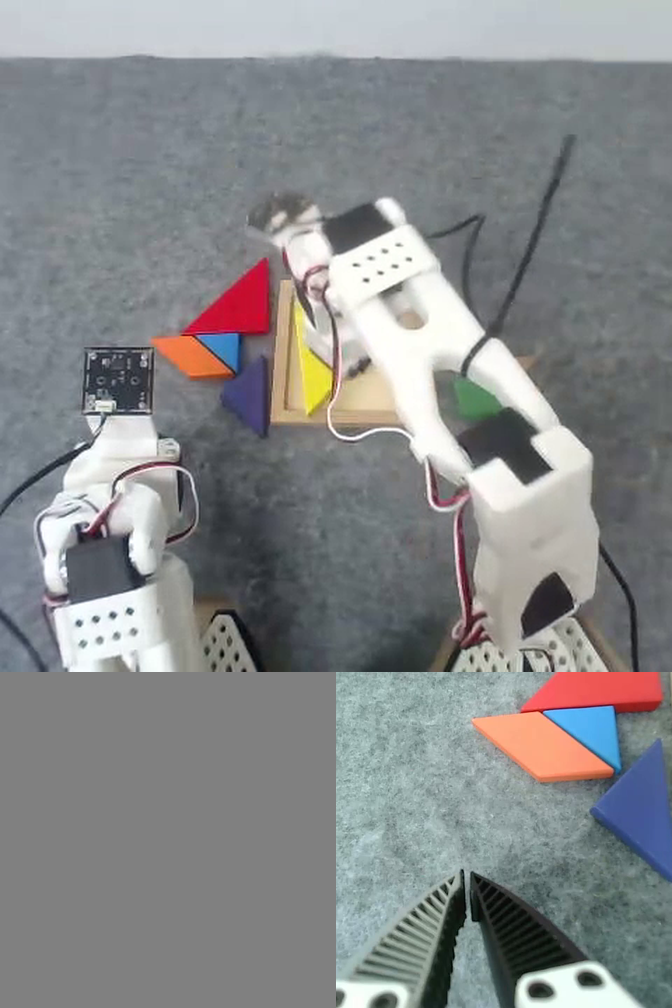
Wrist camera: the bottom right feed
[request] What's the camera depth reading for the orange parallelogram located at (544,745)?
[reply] ~152 millimeters
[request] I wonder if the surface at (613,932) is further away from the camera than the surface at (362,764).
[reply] No
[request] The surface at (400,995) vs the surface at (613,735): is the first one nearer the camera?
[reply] Yes
